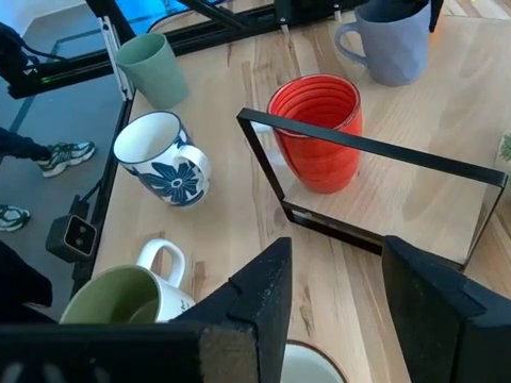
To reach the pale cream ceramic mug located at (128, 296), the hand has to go left.
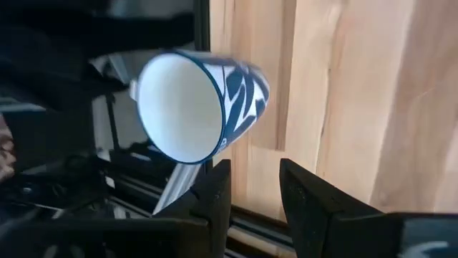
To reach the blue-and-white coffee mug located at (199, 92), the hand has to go left.
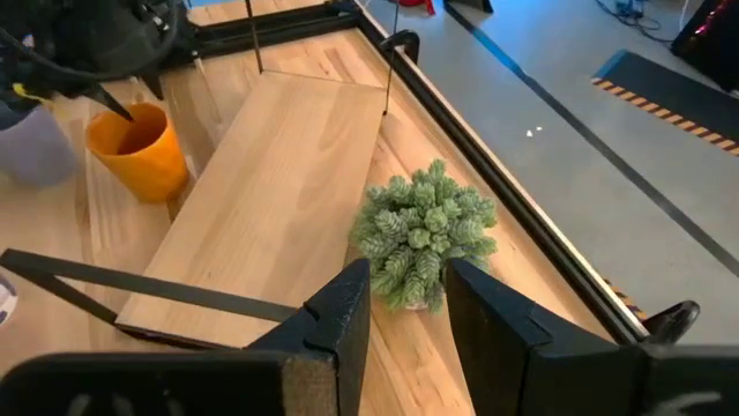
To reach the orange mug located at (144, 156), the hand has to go left.
